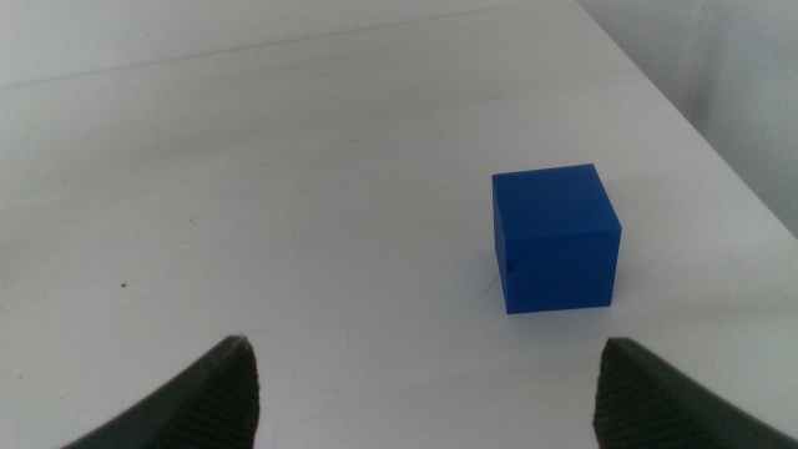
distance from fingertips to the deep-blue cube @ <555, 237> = 0.15m
